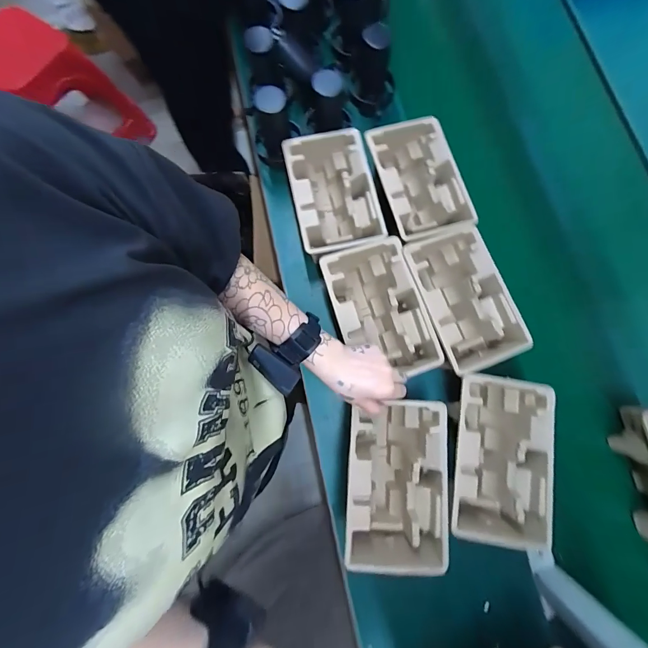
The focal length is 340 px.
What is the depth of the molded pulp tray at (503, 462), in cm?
54.4
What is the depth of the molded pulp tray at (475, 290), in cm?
59.3
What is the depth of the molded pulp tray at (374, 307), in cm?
60.0
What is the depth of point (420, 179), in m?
0.60
